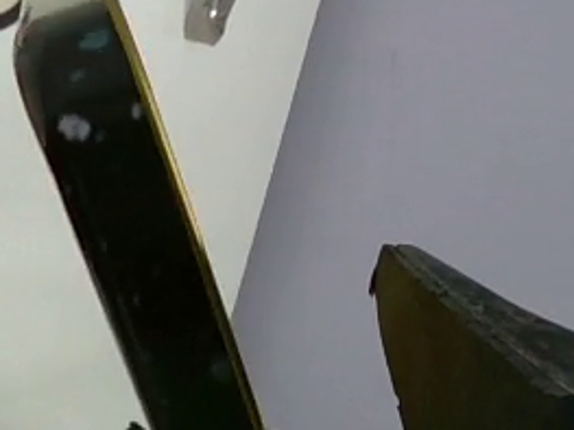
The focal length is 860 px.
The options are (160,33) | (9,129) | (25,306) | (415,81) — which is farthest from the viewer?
(415,81)

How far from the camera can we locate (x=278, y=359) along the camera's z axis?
0.90 metres

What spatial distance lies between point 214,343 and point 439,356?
3.1 cm

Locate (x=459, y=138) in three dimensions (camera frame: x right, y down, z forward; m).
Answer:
(0.163, -0.074, 0.845)

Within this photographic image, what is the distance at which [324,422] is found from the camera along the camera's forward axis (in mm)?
877

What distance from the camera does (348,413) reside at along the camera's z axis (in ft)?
2.85

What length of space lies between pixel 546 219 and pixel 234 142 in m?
0.29

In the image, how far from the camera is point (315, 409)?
882 millimetres

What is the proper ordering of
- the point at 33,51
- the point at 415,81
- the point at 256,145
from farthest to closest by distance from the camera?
the point at 415,81, the point at 256,145, the point at 33,51

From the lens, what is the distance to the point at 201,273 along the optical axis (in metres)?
0.12

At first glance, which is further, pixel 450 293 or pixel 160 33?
pixel 160 33

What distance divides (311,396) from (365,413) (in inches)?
2.27

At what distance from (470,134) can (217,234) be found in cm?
26.2

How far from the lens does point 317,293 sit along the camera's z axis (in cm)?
88.8

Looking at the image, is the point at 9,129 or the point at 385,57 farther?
the point at 385,57

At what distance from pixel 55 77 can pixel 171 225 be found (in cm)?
2.4

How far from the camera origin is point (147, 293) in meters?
0.11

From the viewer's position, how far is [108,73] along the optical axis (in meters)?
0.10

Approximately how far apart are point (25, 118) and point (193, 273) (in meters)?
0.43

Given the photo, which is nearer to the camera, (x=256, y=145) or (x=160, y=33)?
(x=160, y=33)

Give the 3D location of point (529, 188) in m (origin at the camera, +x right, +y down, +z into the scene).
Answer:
(0.220, -0.025, 0.819)

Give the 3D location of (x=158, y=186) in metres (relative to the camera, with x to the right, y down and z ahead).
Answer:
(-0.017, -0.004, 0.110)

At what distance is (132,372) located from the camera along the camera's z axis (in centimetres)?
12.0
